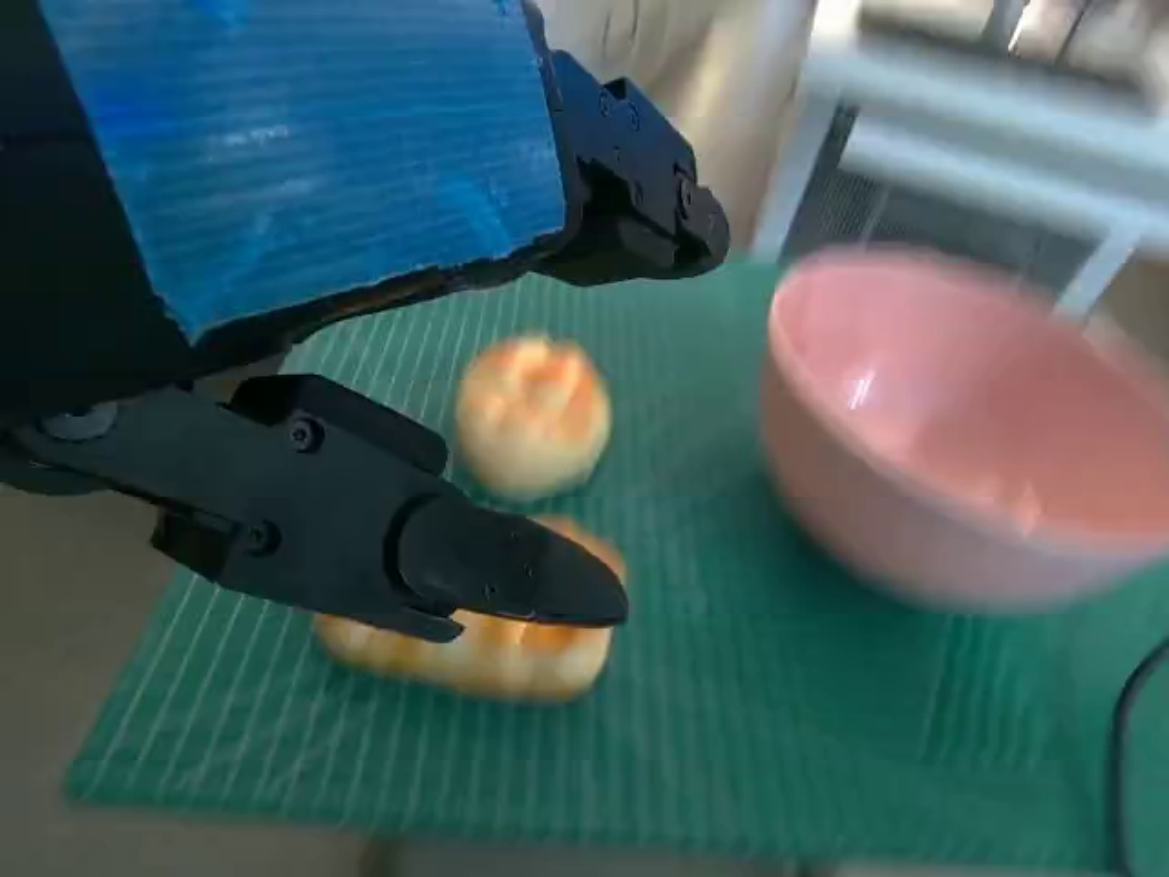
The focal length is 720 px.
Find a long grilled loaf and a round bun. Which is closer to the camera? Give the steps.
Long grilled loaf: at (479, 651), depth ≈ 24.1 cm
Round bun: at (532, 413), depth ≈ 31.3 cm
Comparison: 24.1 < 31.3
Closer: long grilled loaf
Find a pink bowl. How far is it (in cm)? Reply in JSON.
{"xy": [950, 448], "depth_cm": 39.8}
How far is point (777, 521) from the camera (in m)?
0.345
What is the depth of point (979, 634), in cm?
31.8
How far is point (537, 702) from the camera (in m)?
0.260
